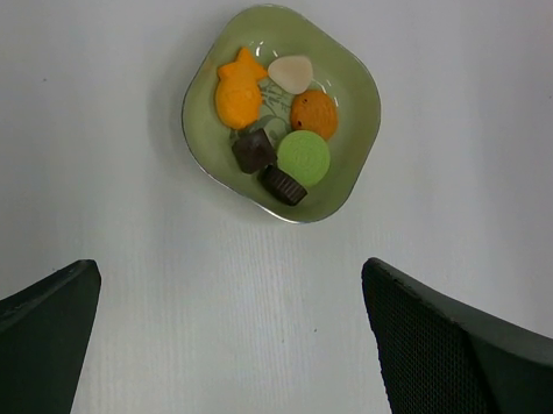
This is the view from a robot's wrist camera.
**Question:** Which is narrower in reality: the orange round near 314,109 or the light green plate near 273,31?
**Answer:** The orange round

**Question:** Picture-wise, does getting the light green plate near 273,31 to the green round near 304,158 require moving it down or up?
**Answer:** Down

**Question:** Check this for me: is the green round near 304,158 wider than 0.8in?
**Answer:** Yes

**Question:** Hey, the place where the light green plate near 273,31 is: how would the orange round near 314,109 have to move to get there, in the camera's left/right, up/down and forward/back?
**Answer:** 1.4in left, 2.2in up and 0.6in back

